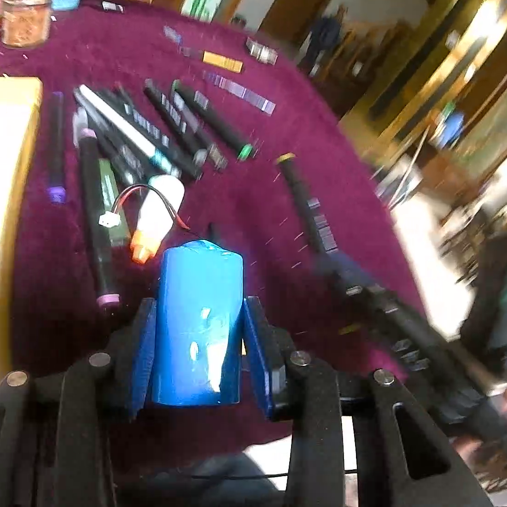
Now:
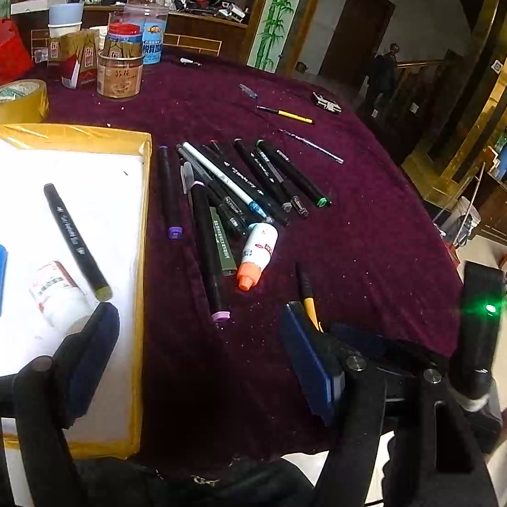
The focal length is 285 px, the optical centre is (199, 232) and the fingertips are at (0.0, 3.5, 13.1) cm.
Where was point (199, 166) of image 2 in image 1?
[96, 113]
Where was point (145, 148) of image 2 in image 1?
[35, 97]
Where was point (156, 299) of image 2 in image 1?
[32, 280]
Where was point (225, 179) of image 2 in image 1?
[125, 127]
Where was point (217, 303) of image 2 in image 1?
[102, 284]
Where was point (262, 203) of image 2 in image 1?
[168, 154]
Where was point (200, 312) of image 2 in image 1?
[83, 295]
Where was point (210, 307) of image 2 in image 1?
[95, 289]
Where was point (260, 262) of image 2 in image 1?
[159, 228]
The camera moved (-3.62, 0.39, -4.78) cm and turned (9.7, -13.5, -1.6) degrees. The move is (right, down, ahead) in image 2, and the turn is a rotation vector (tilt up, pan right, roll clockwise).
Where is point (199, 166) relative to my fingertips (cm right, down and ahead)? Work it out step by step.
Match in image 1: (96, 113)
Lens distortion: too large to triangulate
Estimated depth ≈ 33.3 cm
Right of the camera = (x - centre x) × depth / focal length = (199 - 199) × 33.3 / 285 = 0.0 cm
Down from the camera = (y - centre y) × depth / focal length = (166 - 232) × 33.3 / 285 = -7.7 cm
Offset = (right, down, depth) - fingertips = (0.0, -7.7, 33.3) - (0.0, 3.5, 13.1) = (0.0, -11.2, 20.2) cm
Between the fingers? no
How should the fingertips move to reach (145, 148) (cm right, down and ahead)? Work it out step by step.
Match in image 1: (35, 97)
Lens distortion: too large to triangulate
Estimated depth ≈ 31.3 cm
Right of the camera ≈ -6.2 cm
Down from the camera ≈ -9.6 cm
Offset = (right, down, depth) - fingertips = (-6.2, -9.6, 31.3) - (0.0, 3.5, 13.1) = (-6.2, -13.1, 18.2) cm
Between the fingers? no
